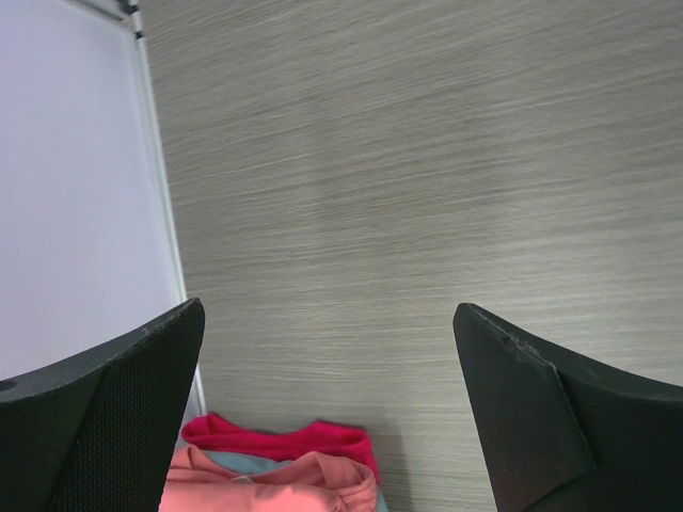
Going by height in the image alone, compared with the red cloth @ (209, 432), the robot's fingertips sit higher.
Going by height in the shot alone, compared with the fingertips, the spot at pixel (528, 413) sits lower.
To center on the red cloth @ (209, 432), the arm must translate left.
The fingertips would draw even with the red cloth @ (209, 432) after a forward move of 3 in.
